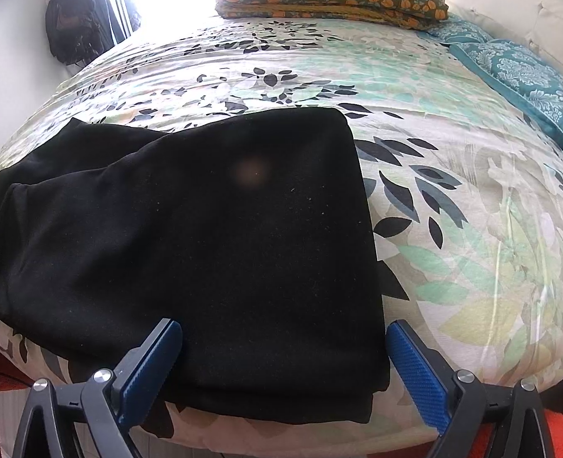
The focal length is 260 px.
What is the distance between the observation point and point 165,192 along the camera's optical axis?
5.38 inches

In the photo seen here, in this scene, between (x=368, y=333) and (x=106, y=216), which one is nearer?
(x=368, y=333)

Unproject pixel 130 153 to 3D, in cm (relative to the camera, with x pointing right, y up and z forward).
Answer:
(-13.2, 6.9, 18.9)

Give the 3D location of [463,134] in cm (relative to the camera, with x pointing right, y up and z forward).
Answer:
(21.5, 11.8, 23.3)

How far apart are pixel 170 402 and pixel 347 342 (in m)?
0.10

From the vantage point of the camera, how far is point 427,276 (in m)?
0.14

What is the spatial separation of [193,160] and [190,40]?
2.298 feet

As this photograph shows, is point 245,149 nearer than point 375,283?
No

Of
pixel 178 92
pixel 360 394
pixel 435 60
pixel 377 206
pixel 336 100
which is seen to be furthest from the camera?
pixel 435 60

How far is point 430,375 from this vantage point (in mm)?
63

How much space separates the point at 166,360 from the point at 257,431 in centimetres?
6.3

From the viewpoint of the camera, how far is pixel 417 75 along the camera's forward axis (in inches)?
14.25

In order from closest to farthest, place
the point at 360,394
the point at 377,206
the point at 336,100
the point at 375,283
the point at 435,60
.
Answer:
the point at 360,394, the point at 375,283, the point at 377,206, the point at 336,100, the point at 435,60

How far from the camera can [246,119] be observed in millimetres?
152

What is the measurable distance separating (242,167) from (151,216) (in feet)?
0.19

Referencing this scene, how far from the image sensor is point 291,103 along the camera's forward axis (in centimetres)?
26.7

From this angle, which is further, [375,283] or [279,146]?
[279,146]

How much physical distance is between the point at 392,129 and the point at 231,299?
0.729ft

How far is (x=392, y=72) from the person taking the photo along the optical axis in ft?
1.18

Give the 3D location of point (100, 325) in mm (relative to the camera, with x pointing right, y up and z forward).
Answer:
(-93, -47, 100)

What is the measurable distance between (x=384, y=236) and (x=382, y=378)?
0.291 feet

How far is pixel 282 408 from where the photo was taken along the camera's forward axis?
0.292 ft

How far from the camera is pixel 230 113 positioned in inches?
9.87
